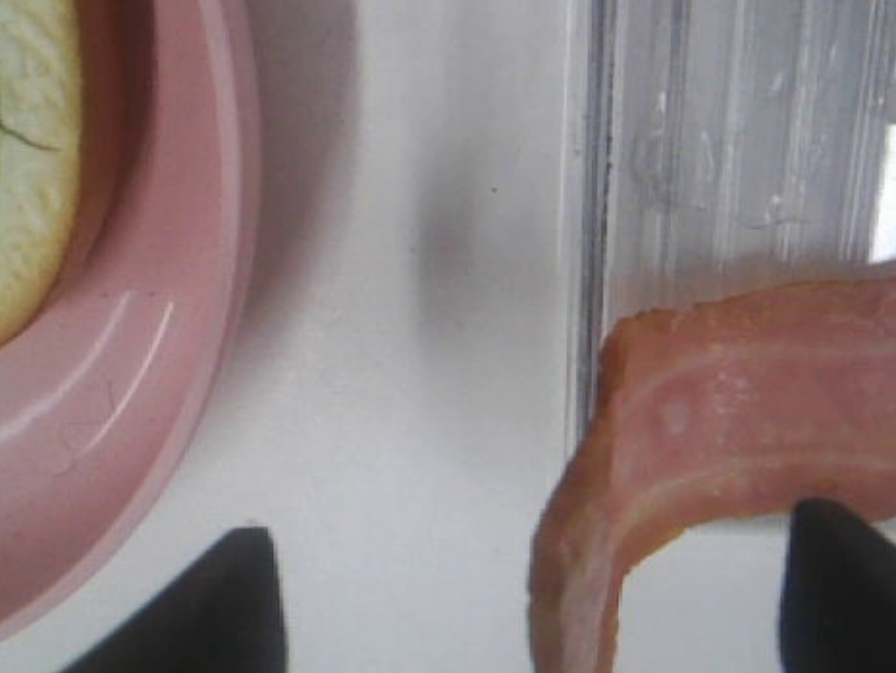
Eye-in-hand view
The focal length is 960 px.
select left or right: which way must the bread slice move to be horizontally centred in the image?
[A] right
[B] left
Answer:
A
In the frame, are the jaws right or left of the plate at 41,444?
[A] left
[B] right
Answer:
B
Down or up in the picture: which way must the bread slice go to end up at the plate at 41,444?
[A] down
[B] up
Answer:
A
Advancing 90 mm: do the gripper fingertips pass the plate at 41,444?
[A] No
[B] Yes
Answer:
B
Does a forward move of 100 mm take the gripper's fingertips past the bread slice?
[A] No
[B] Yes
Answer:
B
